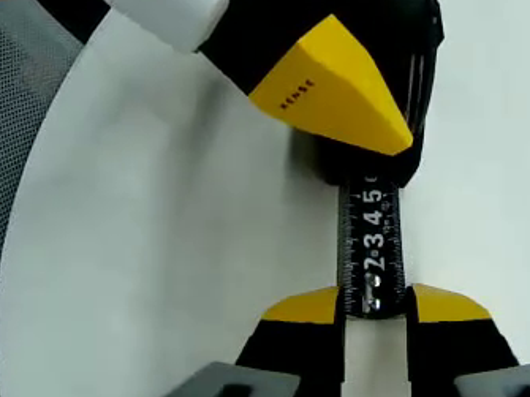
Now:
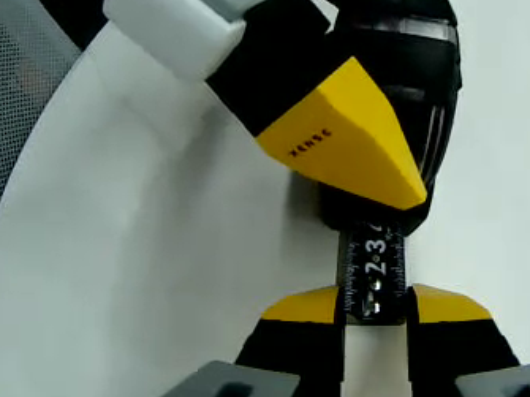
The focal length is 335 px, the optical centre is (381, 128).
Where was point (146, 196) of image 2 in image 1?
[155, 172]
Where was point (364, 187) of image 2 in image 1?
[358, 136]
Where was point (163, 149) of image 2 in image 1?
[169, 125]
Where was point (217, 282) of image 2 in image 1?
[227, 246]
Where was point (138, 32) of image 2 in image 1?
[135, 11]
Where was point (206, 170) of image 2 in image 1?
[211, 140]
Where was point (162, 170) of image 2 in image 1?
[169, 145]
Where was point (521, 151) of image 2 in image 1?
[517, 105]
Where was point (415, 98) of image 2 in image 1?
[395, 49]
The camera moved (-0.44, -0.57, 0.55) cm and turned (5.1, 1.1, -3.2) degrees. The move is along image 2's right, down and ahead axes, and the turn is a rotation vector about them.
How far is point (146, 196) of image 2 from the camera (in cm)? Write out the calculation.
Match in image 1: (155, 172)
Lens distortion: too large to triangulate
Estimated depth ~ 14.1 cm
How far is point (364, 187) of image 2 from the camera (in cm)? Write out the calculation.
Match in image 1: (358, 136)
Lens distortion: small
Without the rotation = (358, 136) rotated by (-5.1, -1.1, 3.2) degrees = (350, 165)
Shift in y = 165 - 187 = -22 px
Pixels from centre = 165 - 128 = 37 px
Depth = (focal length * move down - pixels from centre * move ahead) / shift = (335 * (-0.57) - 37 * 0.55) / (-22) = (-190.95 - 20.35) / (-22) = -211.3 / (-22) = 9.6 cm
